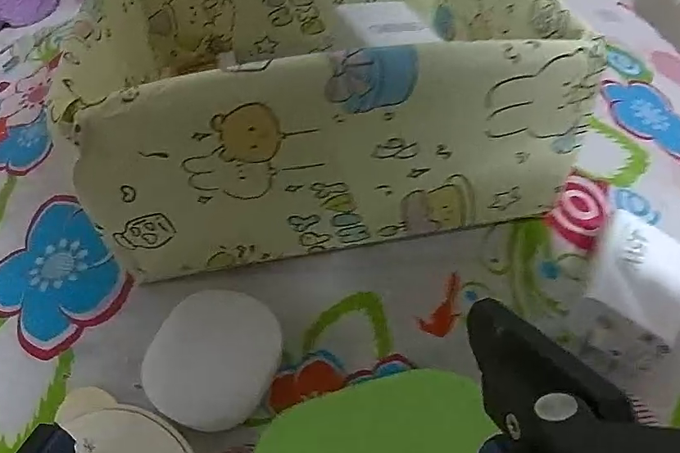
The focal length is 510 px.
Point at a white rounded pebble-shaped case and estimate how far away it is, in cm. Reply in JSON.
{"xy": [213, 359], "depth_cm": 18.0}
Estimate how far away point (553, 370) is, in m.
0.07
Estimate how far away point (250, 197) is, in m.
0.18
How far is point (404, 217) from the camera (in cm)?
19.7
